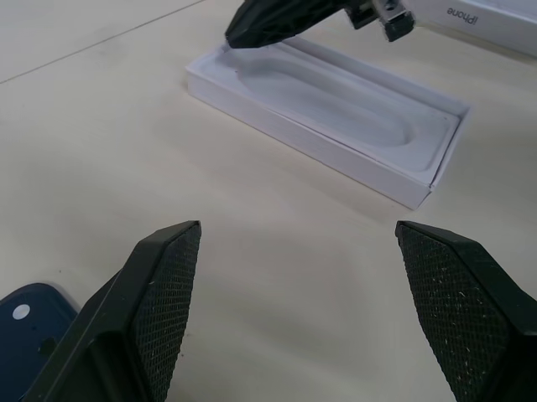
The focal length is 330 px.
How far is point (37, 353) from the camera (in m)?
0.122
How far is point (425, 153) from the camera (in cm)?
19.0
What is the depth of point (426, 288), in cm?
8.4
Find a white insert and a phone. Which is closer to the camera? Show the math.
White insert: pixel (336, 110), depth ~ 22.9 cm
Phone: pixel (23, 322), depth ~ 12.8 cm
Comparison: 12.8 < 22.9
Answer: phone
